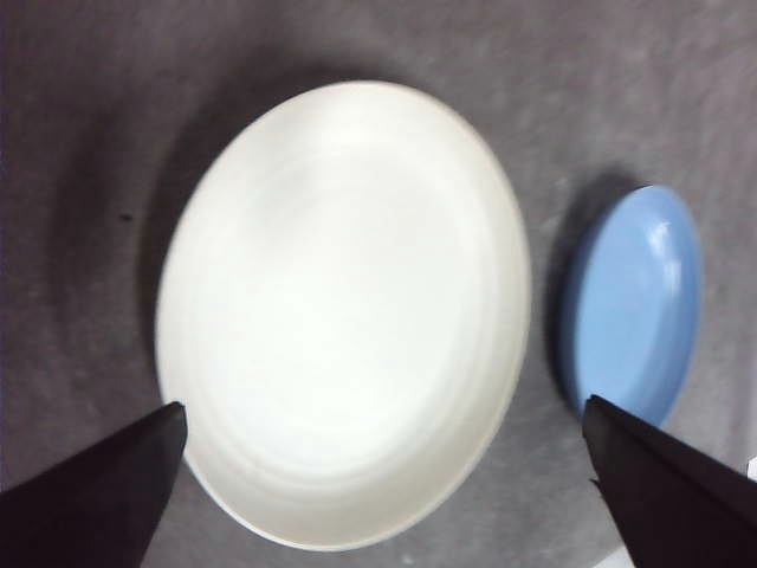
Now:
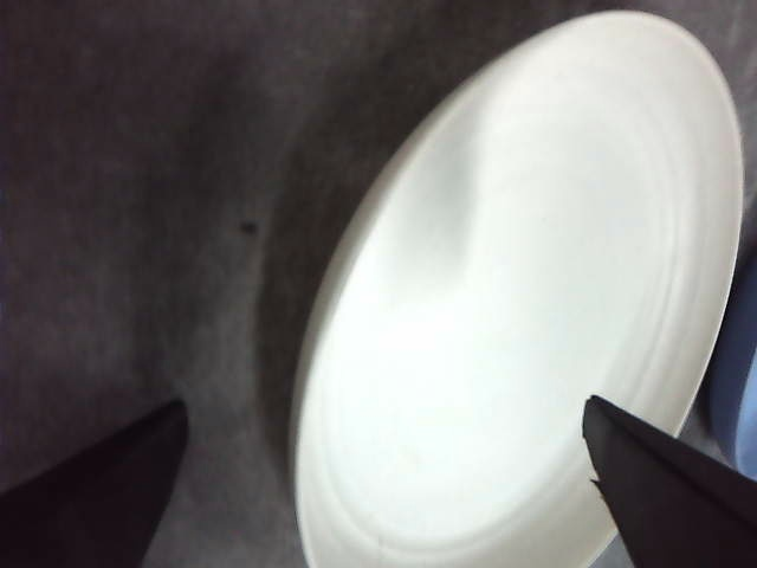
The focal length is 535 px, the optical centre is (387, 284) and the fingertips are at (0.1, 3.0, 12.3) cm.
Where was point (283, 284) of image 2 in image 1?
[154, 258]
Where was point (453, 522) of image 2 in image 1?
[322, 459]
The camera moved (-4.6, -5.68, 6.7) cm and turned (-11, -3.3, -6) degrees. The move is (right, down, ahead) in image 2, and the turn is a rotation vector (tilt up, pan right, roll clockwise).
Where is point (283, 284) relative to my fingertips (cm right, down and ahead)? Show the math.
In image 1: (154, 258)
Lens distortion: small
With the camera's turn undone = (154, 258) rotated by (11, 3.3, 6) degrees = (192, 132)
Shift in y = 132 − 284 = -152 px
Pixels from centre = 132 − 284 = -152 px
Depth = (focal length × move down − pixels from centre × move ahead) ÷ shift = (535 × (-5.68) − (-152) × 6.7) ÷ (-152) = (-3038.8 − (-1018.4)) ÷ (-152) = -2020.4 ÷ (-152) = 13.3 cm
Right of the camera = (x − centre x) × depth ÷ focal length = (283 − 387) × 13.3 ÷ 535 = -2.6 cm
Down from the camera = (y − centre y) × depth ÷ focal length = (284 − 284) × 13.3 ÷ 535 = 0.0 cm
From the fingertips = (right, down, depth) − fingertips = (-2.6, 0.0, 13.3) − (0.1, 3.0, 12.3) = (-2.7, -3.0, 1.0) cm
If I closed now, would that point be between the fingertips? no
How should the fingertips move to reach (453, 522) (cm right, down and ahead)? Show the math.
In image 1: (322, 459)
Lens distortion: small
With the camera's turn undone = (322, 459) rotated by (11, 3.3, 6) degrees = (343, 345)
Shift in y = 345 − 522 = -177 px
Pixels from centre = 345 − 284 = 61 px
Depth = (focal length × move down − pixels from centre × move ahead) ÷ shift = (535 × (-5.68) − 61 × 6.7) ÷ (-177) = (-3038.8 − 408.7) ÷ (-177) = -3447.5 ÷ (-177) = 19.5 cm
Right of the camera = (x − centre x) × depth ÷ focal length = (453 − 387) × 19.5 ÷ 535 = 2.4 cm
Down from the camera = (y − centre y) × depth ÷ focal length = (522 − 284) × 19.5 ÷ 535 = 8.7 cm
From the fingertips = (right, down, depth) − fingertips = (2.4, 8.7, 19.5) − (0.1, 3.0, 12.3) = (2.3, 5.7, 7.2) cm
If I closed now, would that point be between the fingertips? no
